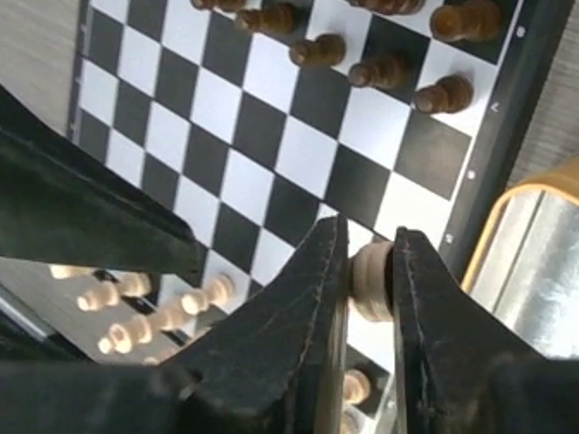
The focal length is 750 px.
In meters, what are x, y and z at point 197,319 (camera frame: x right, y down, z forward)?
(-0.052, 0.059, 0.453)

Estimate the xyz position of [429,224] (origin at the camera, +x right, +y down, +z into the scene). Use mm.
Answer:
(63, 3, 328)

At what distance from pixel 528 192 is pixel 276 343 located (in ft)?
0.625

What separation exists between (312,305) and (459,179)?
22.4 centimetres

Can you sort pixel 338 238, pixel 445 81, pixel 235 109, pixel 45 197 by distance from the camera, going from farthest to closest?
1. pixel 235 109
2. pixel 445 81
3. pixel 45 197
4. pixel 338 238

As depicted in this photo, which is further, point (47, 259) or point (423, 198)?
point (423, 198)

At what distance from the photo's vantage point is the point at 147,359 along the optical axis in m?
0.510

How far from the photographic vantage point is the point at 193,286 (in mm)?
444

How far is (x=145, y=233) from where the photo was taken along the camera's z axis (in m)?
0.169

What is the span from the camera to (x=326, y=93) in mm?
346

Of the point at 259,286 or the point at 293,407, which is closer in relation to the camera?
the point at 293,407

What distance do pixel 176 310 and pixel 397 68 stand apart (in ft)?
0.693

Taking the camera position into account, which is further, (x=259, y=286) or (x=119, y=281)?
(x=119, y=281)

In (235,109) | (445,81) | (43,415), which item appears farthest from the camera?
(235,109)

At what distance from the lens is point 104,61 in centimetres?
44.9

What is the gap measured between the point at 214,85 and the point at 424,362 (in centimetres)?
32.8

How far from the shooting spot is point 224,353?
0.280ft

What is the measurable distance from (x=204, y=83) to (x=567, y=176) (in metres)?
0.212

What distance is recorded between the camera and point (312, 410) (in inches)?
3.27

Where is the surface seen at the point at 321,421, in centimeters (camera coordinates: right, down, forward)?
(0.4, 2.5, 9.4)

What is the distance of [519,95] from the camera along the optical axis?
0.285 m

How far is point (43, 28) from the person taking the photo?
50.9cm

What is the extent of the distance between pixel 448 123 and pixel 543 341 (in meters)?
0.104
